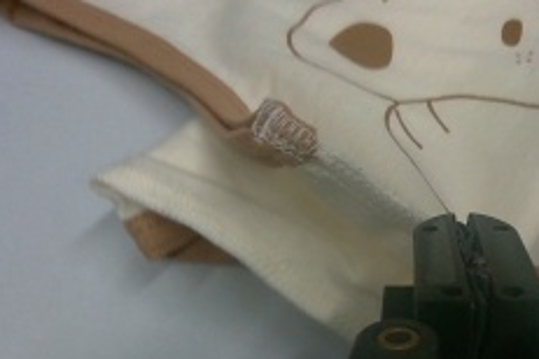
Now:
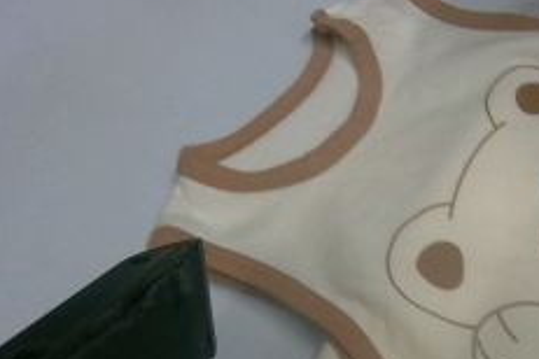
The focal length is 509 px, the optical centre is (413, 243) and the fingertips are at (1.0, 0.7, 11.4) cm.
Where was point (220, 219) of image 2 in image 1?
out of view
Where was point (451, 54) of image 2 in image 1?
out of view
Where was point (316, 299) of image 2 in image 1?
[188, 63]
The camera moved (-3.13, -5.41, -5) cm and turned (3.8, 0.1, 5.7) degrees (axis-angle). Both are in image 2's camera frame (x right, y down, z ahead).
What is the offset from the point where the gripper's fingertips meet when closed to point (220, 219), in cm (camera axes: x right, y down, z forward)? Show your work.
Match in image 1: out of view, so can't triangulate
Estimated depth ≈ 23.3 cm
Right of the camera = (x - centre x) · depth / focal length = (220 - 413) · 23.3 / 509 = -8.8 cm
Down from the camera = (y - centre y) · depth / focal length = (219 - 243) · 23.3 / 509 = -1.1 cm
From the fingertips = (right, down, depth) - fingertips = (-8.8, -1.1, 23.3) - (1.0, 0.7, 11.4) = (-9.8, -1.8, 11.9) cm
If I closed now, would that point be between the fingertips? no
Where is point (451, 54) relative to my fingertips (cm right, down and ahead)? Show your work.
Match in image 1: out of view, so can't triangulate
Estimated depth ≈ 29.0 cm
Right of the camera = (x - centre x) · depth / focal length = (451 - 413) · 29.0 / 509 = 2.2 cm
Down from the camera = (y - centre y) · depth / focal length = (54 - 243) · 29.0 / 509 = -10.8 cm
From the fingertips = (right, down, depth) - fingertips = (2.2, -10.8, 29.0) - (1.0, 0.7, 11.4) = (1.2, -11.5, 17.6) cm
If I closed now, would that point be between the fingertips? no
